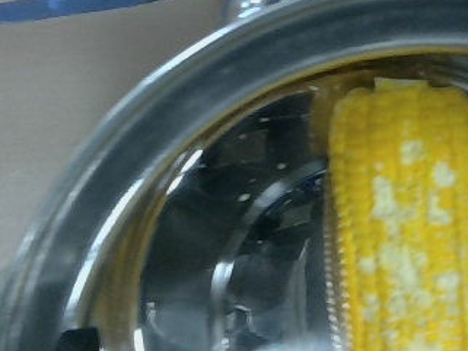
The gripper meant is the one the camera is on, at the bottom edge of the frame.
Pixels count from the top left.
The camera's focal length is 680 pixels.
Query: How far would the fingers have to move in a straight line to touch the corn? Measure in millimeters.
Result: That's about 66 mm.
